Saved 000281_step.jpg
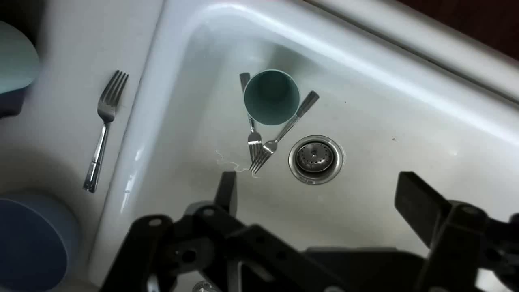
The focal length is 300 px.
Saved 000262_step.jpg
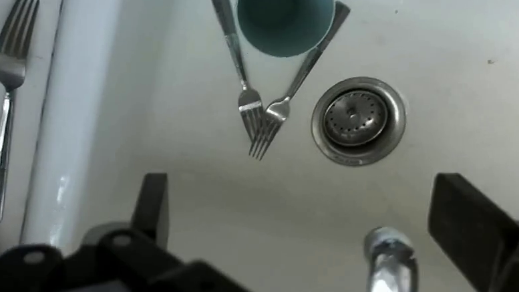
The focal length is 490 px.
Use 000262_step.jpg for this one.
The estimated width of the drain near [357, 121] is 4.5 inches.
